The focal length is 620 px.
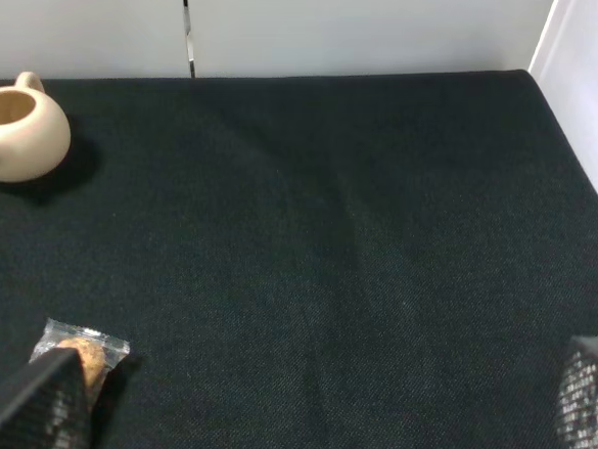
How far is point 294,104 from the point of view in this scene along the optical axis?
2.073 ft

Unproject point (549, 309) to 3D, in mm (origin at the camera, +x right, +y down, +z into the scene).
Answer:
(191, 65, 476)

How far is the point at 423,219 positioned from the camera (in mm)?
533

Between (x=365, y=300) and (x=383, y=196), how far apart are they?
0.116 meters

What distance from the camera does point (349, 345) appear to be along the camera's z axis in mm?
443

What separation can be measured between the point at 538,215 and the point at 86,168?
0.397m

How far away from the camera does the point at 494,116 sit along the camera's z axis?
0.639 meters

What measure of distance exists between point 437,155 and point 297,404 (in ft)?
0.951

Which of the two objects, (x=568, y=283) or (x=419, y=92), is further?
(x=419, y=92)

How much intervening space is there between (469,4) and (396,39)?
0.271 ft

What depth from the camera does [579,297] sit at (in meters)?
0.486

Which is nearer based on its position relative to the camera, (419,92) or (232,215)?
(232,215)

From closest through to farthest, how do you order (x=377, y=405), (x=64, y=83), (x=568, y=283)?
(x=377, y=405) < (x=568, y=283) < (x=64, y=83)

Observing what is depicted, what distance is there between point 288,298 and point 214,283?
5.8cm

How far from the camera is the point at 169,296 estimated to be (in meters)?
0.464

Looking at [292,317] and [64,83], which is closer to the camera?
[292,317]

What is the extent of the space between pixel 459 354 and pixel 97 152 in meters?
0.355

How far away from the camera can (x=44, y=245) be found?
48.9 centimetres

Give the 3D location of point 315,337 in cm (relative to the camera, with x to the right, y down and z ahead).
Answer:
(1.2, 8.1, 44.6)

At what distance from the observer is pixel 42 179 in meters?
0.537

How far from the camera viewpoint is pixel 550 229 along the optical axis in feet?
1.751

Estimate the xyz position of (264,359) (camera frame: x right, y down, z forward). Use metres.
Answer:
(-0.024, 0.094, 0.432)

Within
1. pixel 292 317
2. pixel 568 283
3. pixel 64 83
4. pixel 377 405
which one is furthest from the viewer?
pixel 64 83
